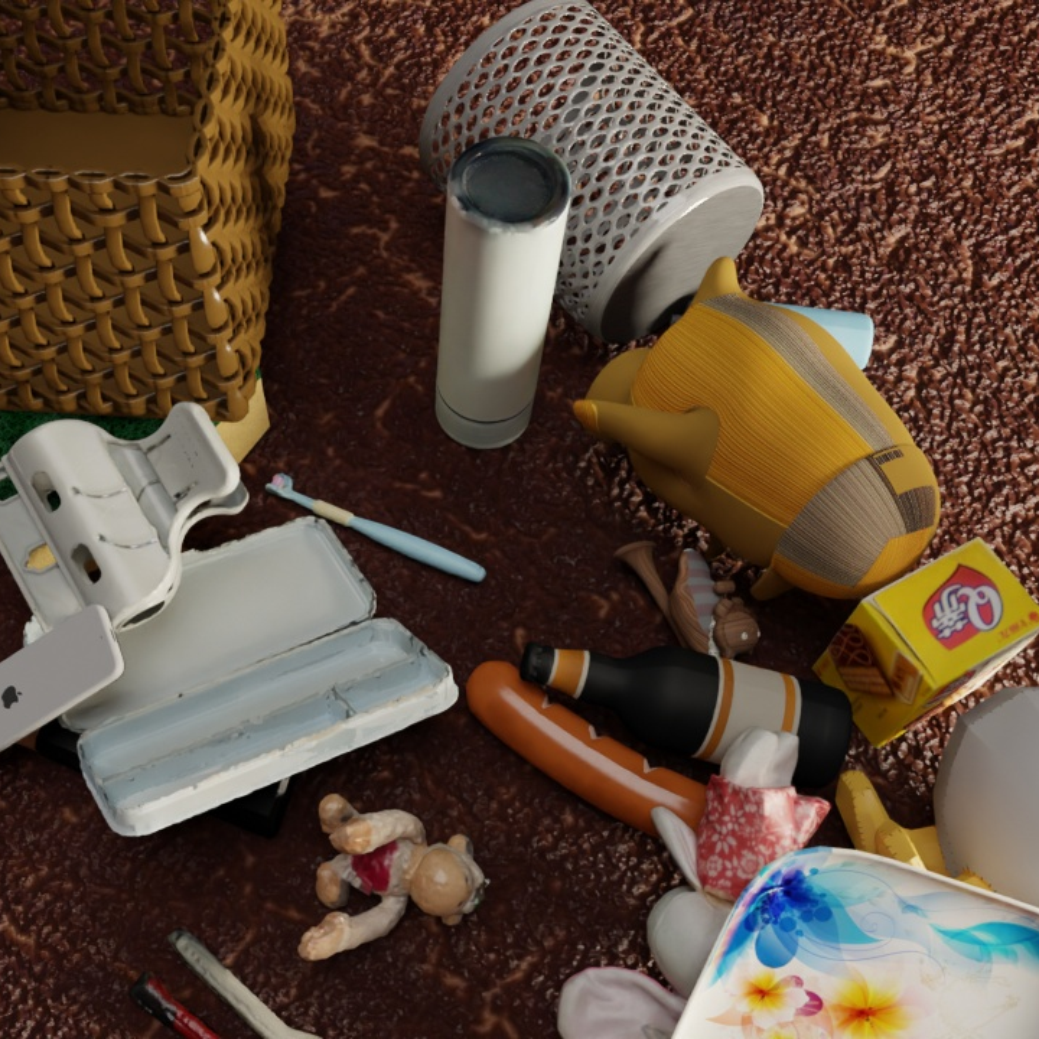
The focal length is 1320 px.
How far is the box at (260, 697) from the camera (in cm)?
76.5
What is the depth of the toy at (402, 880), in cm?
72.2
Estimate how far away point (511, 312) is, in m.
0.757
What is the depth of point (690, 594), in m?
0.778
